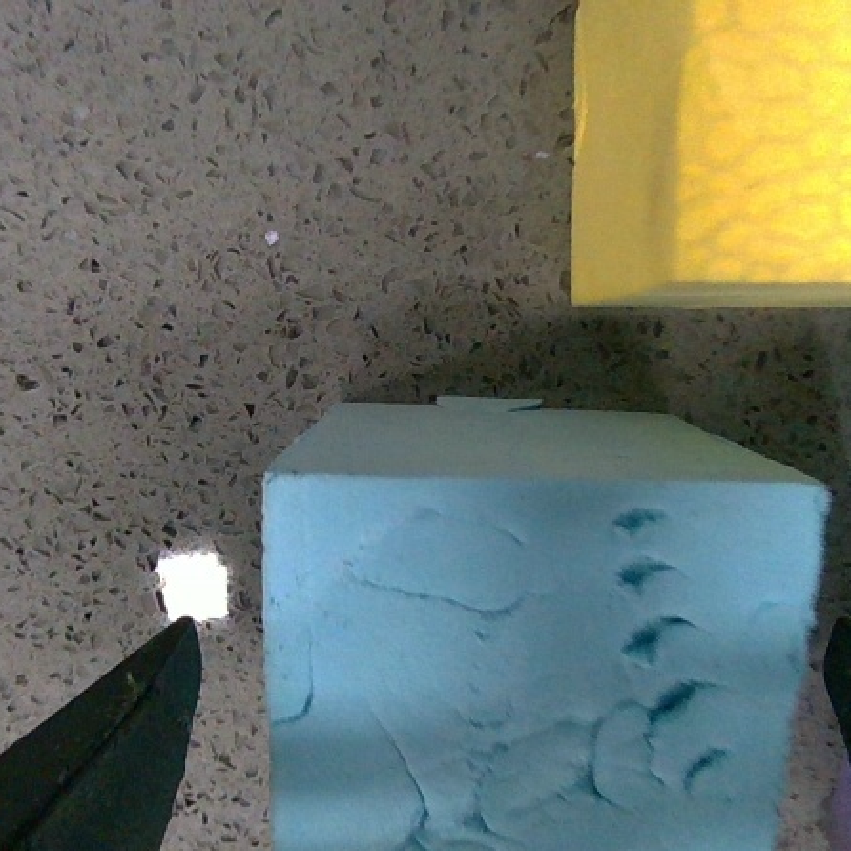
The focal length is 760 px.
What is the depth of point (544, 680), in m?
0.077
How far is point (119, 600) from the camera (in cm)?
13.7
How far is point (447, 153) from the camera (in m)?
0.122
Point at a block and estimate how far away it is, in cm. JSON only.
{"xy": [539, 615], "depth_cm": 7.6}
